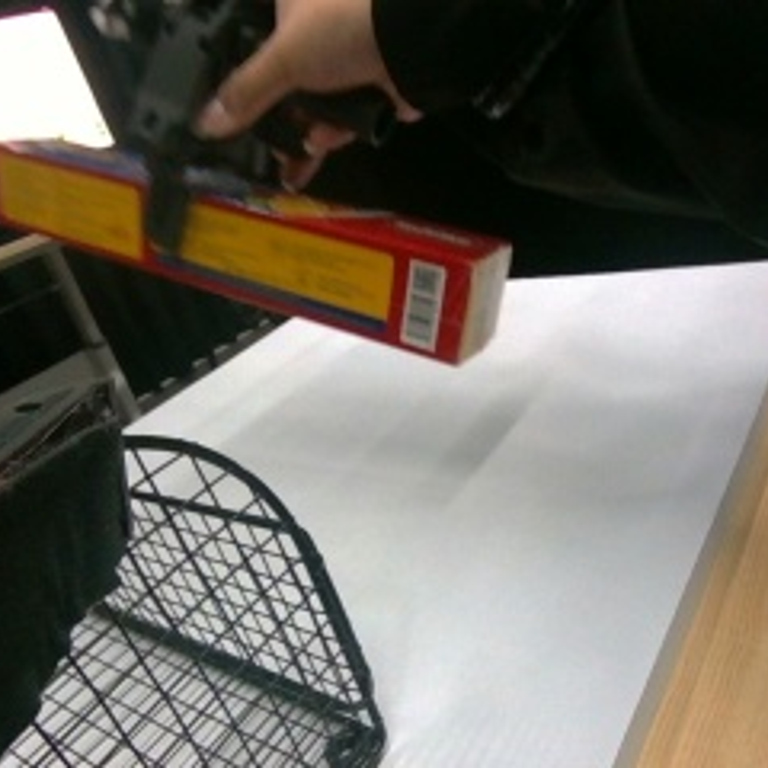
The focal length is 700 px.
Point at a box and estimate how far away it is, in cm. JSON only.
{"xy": [388, 276], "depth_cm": 32.4}
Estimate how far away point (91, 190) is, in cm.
38.2
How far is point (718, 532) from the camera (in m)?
0.312
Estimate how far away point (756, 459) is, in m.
0.353
